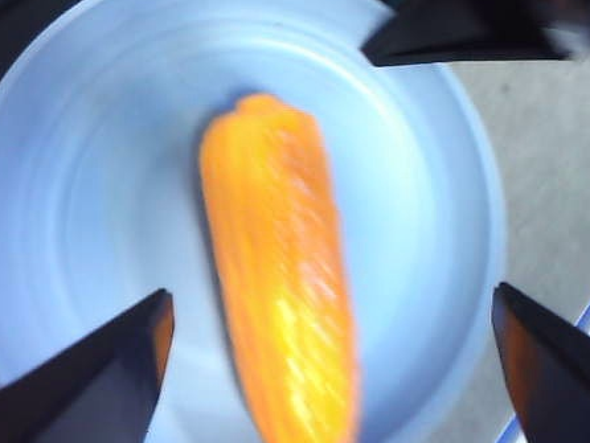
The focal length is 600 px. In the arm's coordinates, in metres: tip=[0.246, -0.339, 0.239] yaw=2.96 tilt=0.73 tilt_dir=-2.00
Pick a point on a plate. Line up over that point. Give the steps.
Plate: at (73, 184)
Going straight down, the gripper lands at: (278, 332)
Gap right in the image ~ -0.082 m
Gap up in the image ~ 0.059 m
Image right, in the arm's axes = (cos(yaw), sin(yaw)) = (cos(2.96), sin(2.96)) = (-0.984, 0.181)
Image up, in the arm's axes = (-sin(yaw), cos(yaw)) = (-0.181, -0.984)
Move = gap right * image right + gap up * image up = -0.082 * (-0.984, 0.181) + 0.059 * (-0.181, -0.984) = (0.070, -0.073) m
New position = tip + move = (0.246, -0.339) + (0.070, -0.073) = (0.316, -0.412) m
Length of the move = sqrt(0.070**2 + (-0.073)**2) = 0.101 m
Lined up before moving (within 0.02 m)? 0.101 >= 0.02, so no
